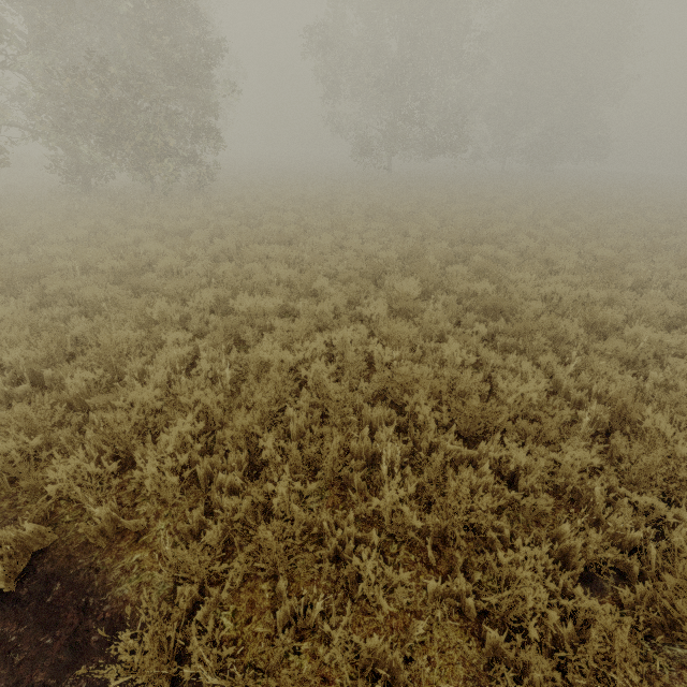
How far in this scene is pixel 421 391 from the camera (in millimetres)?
4555

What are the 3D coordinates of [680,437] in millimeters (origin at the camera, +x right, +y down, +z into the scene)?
(3923, 1095, 4004)

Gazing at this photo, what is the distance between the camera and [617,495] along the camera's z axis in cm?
375

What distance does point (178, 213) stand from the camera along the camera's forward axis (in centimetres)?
1436

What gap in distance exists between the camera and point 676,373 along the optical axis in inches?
222

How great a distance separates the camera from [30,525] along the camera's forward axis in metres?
3.05

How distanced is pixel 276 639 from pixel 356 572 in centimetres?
76

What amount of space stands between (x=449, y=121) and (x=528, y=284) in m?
24.4

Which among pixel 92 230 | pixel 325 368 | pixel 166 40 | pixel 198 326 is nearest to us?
pixel 325 368

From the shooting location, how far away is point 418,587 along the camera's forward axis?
112 inches

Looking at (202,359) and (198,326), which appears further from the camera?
(198,326)

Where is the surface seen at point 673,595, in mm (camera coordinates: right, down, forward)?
(2545, 1941, 2648)

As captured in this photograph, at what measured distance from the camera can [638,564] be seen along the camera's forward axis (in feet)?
10.2

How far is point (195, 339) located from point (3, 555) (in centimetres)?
367

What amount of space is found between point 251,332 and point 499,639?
534 cm

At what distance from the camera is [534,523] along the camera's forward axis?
3.60m

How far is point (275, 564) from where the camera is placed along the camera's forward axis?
300 centimetres

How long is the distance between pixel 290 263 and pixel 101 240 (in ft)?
20.3

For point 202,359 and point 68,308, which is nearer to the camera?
point 202,359

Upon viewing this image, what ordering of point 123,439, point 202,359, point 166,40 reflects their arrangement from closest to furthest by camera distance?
1. point 123,439
2. point 202,359
3. point 166,40

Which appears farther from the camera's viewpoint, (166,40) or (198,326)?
(166,40)
